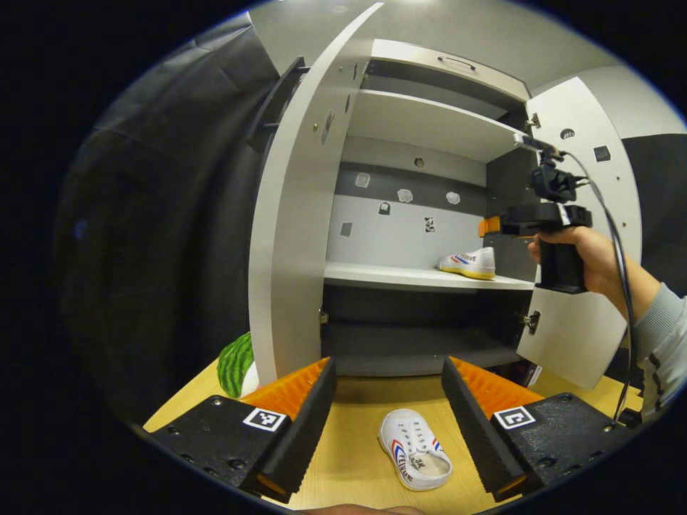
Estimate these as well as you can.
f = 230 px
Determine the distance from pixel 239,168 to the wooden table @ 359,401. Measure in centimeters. 87.1
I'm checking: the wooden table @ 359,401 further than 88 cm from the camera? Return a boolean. False
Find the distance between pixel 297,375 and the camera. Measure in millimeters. 119
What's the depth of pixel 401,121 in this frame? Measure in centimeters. 47.6
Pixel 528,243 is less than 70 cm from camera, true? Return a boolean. True
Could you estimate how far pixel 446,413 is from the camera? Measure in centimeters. 33.1
